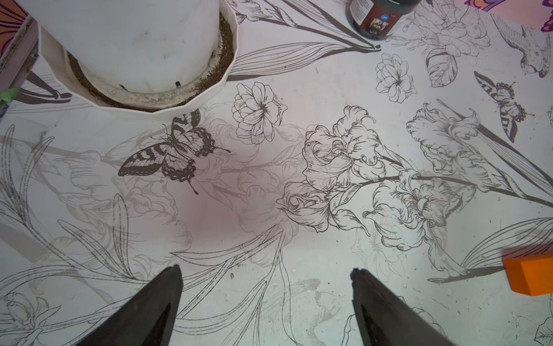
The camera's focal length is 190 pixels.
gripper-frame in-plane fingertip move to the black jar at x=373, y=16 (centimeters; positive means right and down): (12.1, -13.5)
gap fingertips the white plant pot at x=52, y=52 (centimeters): 24.5
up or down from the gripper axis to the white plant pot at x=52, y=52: up
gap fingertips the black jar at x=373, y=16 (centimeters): 27.7
